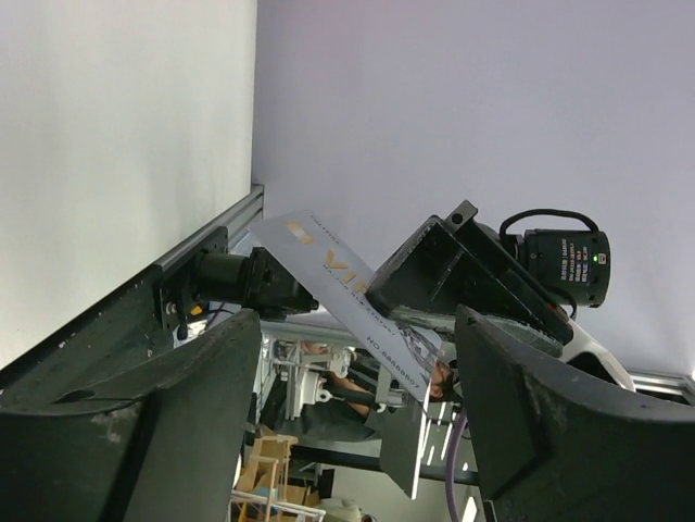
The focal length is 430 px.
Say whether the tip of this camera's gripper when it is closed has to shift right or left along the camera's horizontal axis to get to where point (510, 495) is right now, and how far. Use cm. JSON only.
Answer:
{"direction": "right", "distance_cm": 3.3}

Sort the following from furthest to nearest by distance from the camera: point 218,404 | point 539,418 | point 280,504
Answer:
1. point 280,504
2. point 218,404
3. point 539,418

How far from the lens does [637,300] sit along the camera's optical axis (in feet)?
2.677

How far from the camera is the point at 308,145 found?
0.772m

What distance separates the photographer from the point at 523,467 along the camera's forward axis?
0.083m

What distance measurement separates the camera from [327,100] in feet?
2.433

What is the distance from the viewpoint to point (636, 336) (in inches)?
33.15

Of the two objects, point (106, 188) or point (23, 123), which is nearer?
point (23, 123)

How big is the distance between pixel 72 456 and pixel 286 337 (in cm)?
89.3

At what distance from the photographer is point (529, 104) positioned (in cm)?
71.2

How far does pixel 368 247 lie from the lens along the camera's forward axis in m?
0.827

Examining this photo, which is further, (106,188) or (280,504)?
(280,504)

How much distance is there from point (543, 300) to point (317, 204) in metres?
0.620

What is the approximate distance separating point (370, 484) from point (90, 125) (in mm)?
4700

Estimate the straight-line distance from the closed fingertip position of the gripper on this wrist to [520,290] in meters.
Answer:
0.115

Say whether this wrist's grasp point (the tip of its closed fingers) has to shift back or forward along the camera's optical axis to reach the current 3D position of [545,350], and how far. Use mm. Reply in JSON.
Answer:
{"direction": "forward", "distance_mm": 67}

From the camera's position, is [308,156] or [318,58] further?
[308,156]

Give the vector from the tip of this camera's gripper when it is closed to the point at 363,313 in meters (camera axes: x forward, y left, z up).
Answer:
(0.015, -0.003, -0.001)

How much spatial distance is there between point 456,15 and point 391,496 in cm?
446.8

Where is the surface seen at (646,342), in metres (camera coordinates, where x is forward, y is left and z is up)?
(0.844, -0.591, -0.161)

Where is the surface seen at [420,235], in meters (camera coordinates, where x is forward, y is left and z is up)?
(0.218, -0.035, 0.013)

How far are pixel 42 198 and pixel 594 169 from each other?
0.789m

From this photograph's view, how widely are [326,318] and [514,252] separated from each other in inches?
24.22

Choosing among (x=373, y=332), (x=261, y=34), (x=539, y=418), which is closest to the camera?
(x=539, y=418)

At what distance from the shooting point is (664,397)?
84.6 centimetres

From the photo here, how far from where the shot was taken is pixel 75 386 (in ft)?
1.092

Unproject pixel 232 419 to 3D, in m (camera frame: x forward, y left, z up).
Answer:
(0.114, 0.032, -0.042)
